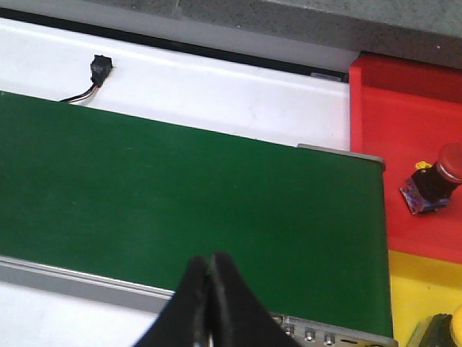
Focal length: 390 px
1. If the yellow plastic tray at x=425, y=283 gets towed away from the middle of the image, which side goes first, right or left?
right
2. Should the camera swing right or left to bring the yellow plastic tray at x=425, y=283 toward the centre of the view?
right
